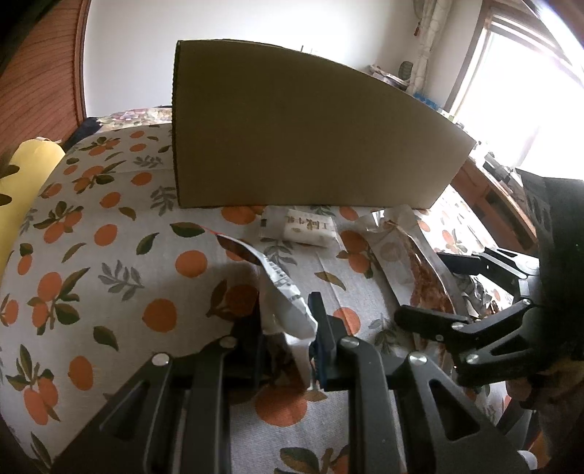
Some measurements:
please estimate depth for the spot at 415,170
7.6 in

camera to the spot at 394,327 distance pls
5.5 in

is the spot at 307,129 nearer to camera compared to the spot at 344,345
no

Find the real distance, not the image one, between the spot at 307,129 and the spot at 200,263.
4.4 in

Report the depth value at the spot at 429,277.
5.9 in

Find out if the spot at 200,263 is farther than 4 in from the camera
yes

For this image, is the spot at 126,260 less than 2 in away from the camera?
no

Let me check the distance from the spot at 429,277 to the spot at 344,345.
4.6 in

